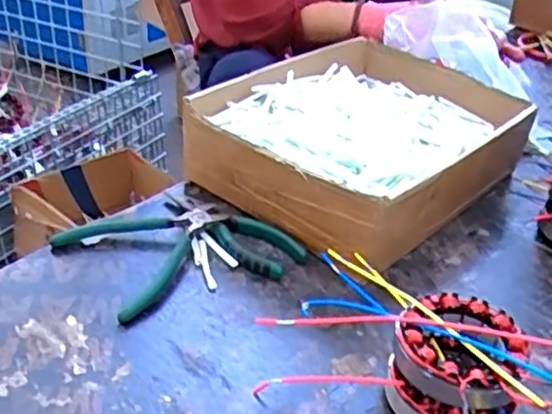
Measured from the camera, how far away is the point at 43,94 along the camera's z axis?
5.418 feet

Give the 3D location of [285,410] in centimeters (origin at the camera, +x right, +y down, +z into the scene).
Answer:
(0.7, 14.1, 45.5)

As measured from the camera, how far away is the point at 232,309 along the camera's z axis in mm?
530

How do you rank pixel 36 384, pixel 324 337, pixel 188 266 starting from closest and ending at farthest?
pixel 36 384 < pixel 324 337 < pixel 188 266

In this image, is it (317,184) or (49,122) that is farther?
(49,122)

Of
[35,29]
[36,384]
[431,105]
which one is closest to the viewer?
[36,384]

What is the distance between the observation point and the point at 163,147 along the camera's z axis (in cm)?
150.2

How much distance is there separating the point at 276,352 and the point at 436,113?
15.45 inches

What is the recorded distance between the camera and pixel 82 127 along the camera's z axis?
131.8 cm

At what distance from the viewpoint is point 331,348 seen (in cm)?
50.5

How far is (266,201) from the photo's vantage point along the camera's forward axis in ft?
1.952

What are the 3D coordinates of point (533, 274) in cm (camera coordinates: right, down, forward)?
(24.1, 6.4, 61.5)

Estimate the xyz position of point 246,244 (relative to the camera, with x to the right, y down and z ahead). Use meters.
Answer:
(-0.027, 0.034, 0.591)

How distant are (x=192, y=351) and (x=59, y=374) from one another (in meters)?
0.095

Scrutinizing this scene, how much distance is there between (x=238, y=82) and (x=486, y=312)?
0.355m

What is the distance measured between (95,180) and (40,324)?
744mm

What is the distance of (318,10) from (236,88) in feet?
1.131

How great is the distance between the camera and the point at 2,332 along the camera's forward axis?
1.601 feet

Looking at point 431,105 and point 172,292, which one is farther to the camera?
point 431,105

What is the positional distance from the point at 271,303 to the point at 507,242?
0.265 m

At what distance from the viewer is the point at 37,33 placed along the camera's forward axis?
1514 millimetres

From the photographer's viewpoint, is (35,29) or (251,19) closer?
(251,19)

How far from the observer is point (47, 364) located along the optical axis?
1.522ft
